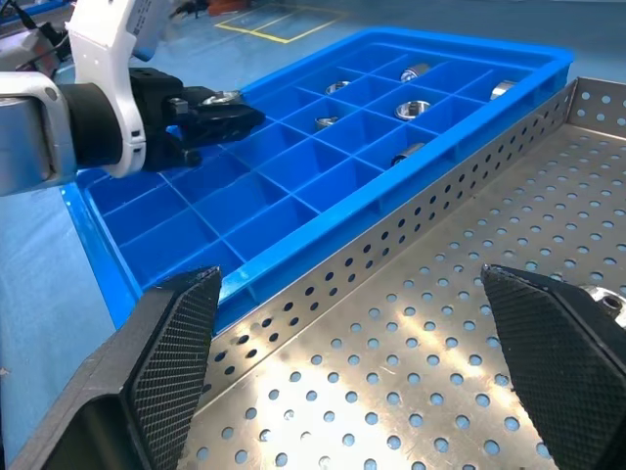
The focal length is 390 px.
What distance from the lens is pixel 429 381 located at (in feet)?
0.703

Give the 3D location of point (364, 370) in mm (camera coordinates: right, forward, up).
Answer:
(33, 227, -80)

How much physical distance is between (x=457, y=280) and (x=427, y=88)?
19.9cm

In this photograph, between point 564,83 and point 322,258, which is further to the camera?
point 564,83

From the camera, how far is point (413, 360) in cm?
22.6

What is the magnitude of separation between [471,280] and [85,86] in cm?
27.2

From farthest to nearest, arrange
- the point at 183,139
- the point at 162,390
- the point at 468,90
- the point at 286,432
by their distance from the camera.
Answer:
the point at 468,90 → the point at 183,139 → the point at 286,432 → the point at 162,390

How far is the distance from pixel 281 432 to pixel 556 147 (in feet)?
1.083

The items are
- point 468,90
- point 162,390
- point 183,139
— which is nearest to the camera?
point 162,390

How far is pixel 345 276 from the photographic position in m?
0.258

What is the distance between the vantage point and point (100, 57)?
21.9cm

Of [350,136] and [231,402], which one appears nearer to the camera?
[231,402]

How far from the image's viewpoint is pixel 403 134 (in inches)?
12.98

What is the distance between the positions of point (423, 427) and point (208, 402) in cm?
12.2

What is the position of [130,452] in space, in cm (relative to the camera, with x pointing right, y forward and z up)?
(-2.8, 6.1, -3.5)

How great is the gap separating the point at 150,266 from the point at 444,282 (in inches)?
8.21

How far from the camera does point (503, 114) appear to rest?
0.989 feet

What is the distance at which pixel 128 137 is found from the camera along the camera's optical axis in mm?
231

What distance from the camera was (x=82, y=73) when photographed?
0.777 feet

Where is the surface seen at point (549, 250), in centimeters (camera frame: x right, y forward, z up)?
(16.8, 26.7, -1.1)

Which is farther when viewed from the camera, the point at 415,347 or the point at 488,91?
the point at 488,91

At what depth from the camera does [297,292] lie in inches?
9.17

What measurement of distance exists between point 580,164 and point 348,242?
0.226 metres
